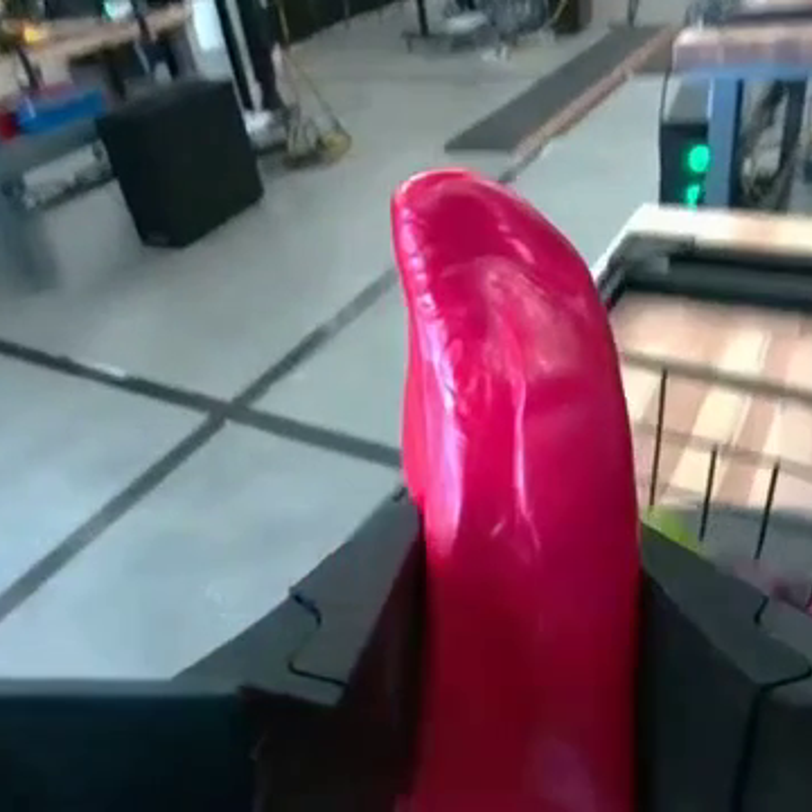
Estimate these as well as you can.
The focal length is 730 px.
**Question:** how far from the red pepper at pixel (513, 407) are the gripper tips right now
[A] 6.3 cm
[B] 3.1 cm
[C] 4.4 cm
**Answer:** [B] 3.1 cm

